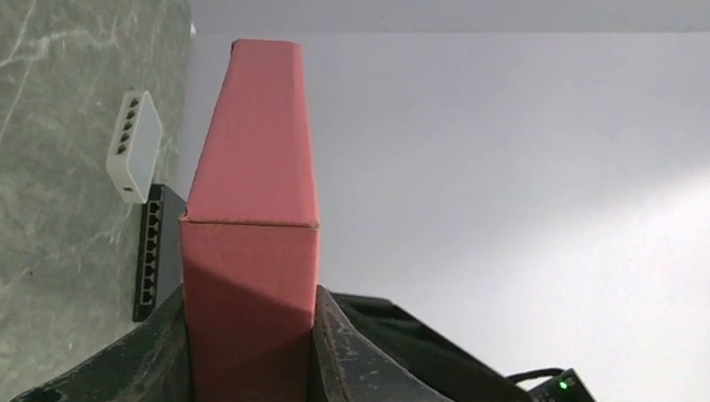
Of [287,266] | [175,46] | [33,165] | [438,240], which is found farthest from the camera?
[438,240]

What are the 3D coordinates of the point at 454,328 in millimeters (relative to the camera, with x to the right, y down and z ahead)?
(134, 175, 792)

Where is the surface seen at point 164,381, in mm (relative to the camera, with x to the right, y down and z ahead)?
(-29, 27, 81)

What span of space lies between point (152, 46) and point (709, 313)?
2.662 ft

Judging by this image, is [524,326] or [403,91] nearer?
[524,326]

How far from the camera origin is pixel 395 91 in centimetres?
88.0

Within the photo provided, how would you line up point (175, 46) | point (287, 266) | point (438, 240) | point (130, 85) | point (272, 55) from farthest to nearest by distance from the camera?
point (438, 240) > point (175, 46) > point (130, 85) > point (272, 55) > point (287, 266)

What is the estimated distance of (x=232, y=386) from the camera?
0.115 m

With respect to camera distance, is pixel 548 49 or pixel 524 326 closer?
pixel 524 326

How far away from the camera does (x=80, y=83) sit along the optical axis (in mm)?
467

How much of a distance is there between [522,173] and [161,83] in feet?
1.710

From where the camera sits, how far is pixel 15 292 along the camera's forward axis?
1.203ft

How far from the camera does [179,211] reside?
27.16 inches

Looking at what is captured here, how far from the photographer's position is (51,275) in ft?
1.376

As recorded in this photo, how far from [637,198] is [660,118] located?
130mm

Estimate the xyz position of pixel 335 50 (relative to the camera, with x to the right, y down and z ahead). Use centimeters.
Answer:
(-3.3, -23.3, 89.3)

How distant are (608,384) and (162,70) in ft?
2.347

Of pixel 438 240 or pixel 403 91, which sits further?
pixel 403 91

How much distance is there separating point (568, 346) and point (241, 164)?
777 millimetres

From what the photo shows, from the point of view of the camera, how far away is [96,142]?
500 millimetres

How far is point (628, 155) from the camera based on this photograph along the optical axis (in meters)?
0.874

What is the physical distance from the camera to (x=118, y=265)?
555mm
